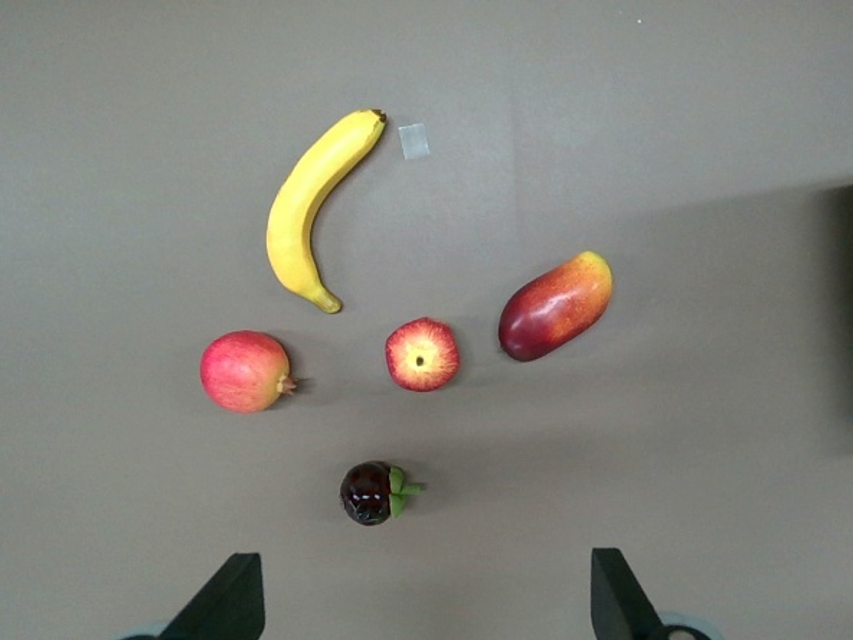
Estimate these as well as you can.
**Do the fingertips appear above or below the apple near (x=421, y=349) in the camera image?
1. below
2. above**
1

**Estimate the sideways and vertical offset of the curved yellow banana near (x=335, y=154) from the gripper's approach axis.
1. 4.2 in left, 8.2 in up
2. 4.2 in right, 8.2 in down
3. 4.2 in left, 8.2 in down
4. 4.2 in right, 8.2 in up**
1

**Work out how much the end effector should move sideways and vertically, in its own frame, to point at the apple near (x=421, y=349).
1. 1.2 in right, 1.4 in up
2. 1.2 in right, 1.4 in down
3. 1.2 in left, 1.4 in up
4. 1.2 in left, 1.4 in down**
3

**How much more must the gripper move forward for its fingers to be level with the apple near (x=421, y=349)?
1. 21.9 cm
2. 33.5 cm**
2

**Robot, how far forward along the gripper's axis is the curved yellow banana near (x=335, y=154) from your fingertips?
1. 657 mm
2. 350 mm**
2

